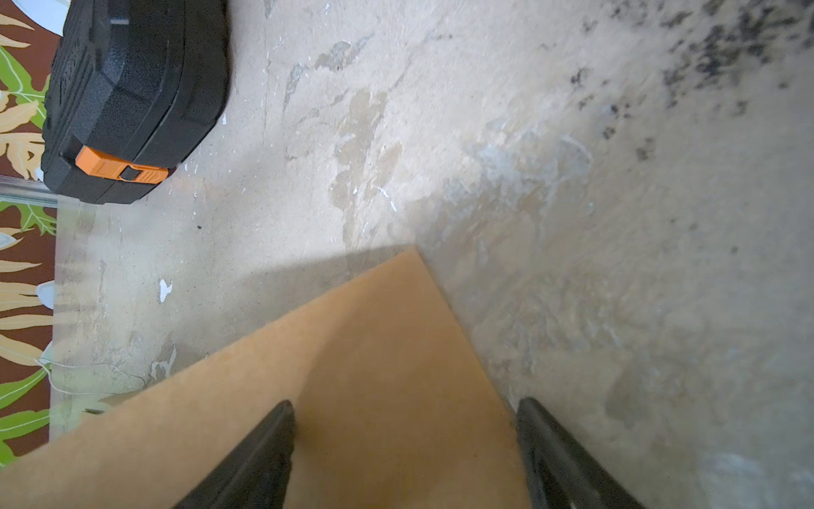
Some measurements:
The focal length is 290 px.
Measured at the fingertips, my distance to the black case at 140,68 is 10 in.
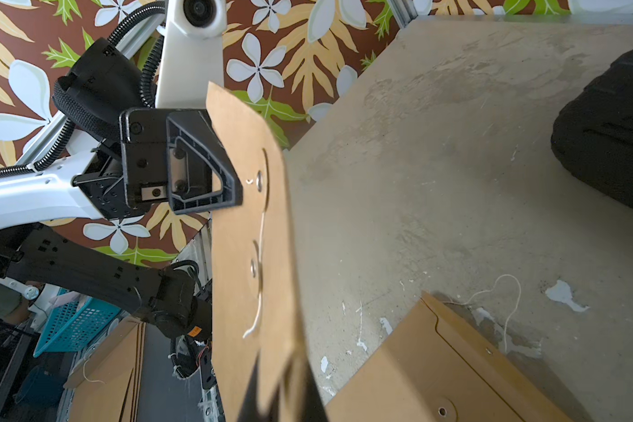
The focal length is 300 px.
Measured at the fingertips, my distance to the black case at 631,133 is 15 in.
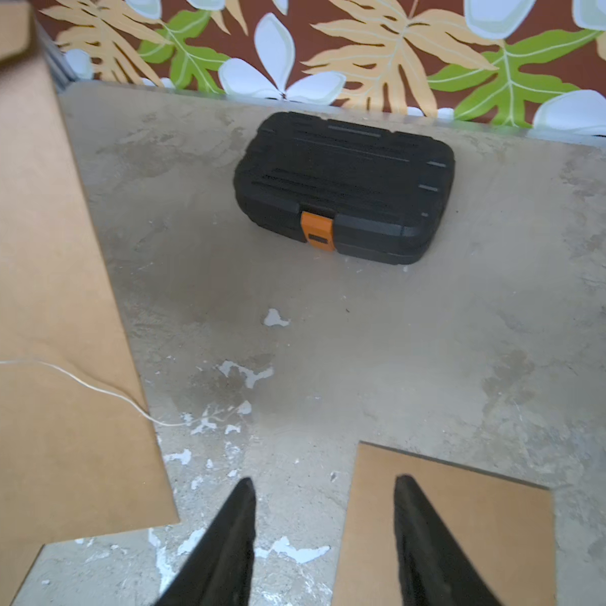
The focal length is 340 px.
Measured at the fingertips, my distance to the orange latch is 12 in.
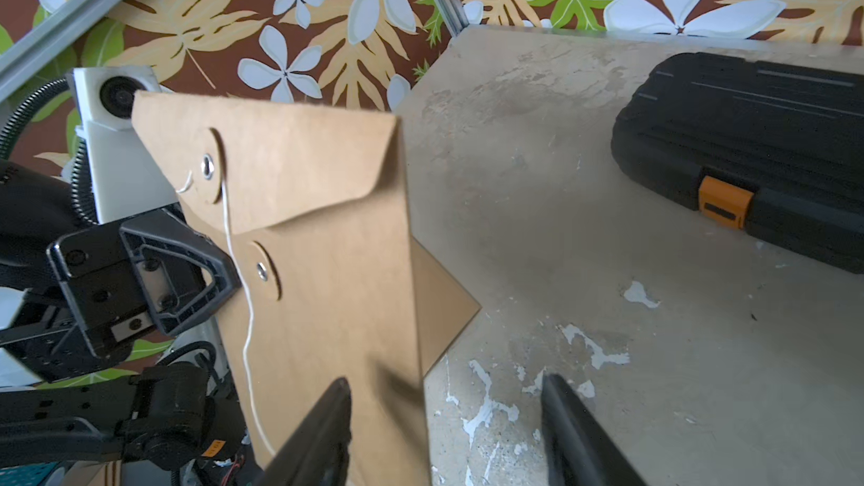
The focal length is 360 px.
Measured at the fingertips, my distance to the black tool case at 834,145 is 15 in.
